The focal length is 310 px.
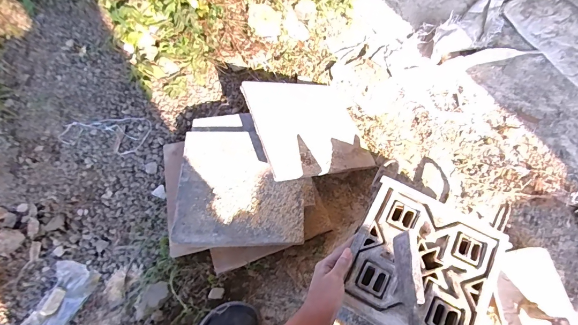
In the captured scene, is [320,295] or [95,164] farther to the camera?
[95,164]

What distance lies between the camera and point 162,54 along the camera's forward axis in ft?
2.739

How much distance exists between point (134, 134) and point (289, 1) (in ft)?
1.807

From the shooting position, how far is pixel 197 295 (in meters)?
0.603

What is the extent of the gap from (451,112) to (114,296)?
844 mm

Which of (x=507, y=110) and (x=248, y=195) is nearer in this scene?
(x=248, y=195)

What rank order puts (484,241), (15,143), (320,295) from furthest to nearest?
(15,143), (484,241), (320,295)

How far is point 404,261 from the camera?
0.406m

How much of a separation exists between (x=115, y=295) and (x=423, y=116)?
78.1cm

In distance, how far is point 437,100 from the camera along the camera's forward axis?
0.760m

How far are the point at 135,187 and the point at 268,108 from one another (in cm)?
34.2

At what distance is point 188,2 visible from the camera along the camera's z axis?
821mm

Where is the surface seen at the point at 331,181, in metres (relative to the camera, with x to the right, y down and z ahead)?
(0.101, 0.044, 0.701)

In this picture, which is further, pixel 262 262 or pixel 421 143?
pixel 421 143

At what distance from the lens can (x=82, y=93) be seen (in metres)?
0.805

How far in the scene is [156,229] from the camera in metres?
0.667

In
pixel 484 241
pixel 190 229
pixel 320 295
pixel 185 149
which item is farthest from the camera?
pixel 185 149

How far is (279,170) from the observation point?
59.6cm

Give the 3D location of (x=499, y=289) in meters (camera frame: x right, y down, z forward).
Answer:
(0.398, 0.241, 0.540)

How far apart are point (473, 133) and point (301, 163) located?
0.438 metres

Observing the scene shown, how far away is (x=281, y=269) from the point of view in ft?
2.029

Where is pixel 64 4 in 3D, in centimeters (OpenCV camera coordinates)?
(-59.9, -42.3, 91.7)

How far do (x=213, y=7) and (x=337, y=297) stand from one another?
786 mm
